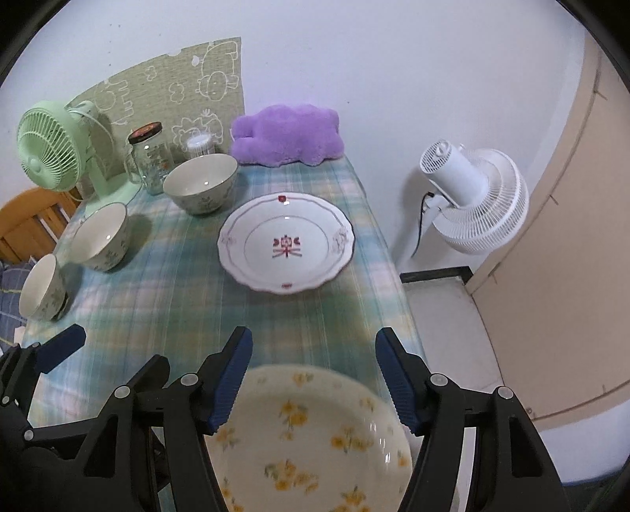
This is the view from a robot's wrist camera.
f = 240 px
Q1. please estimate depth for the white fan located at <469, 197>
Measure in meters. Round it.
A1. 0.44 meters

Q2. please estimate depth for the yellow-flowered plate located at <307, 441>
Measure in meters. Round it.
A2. 0.17 meters

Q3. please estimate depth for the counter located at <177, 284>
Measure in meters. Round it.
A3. 0.29 meters

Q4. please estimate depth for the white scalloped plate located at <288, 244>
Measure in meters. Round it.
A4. 0.33 meters

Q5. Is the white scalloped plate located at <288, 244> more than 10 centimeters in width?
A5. yes

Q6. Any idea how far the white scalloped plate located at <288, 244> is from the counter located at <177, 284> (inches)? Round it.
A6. 6 inches

